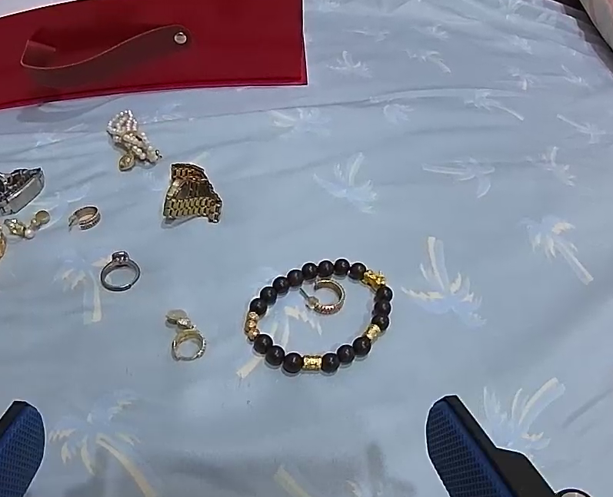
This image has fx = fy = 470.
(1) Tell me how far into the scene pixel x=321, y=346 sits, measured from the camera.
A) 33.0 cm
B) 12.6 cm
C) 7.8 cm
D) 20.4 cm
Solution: D
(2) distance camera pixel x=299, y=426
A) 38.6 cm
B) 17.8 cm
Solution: B
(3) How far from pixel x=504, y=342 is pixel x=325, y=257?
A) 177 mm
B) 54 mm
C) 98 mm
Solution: C
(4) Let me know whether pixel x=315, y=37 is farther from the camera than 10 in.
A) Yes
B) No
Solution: A
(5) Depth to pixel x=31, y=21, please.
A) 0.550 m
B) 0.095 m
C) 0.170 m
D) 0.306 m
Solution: D
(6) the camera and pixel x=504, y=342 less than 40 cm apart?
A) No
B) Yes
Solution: B
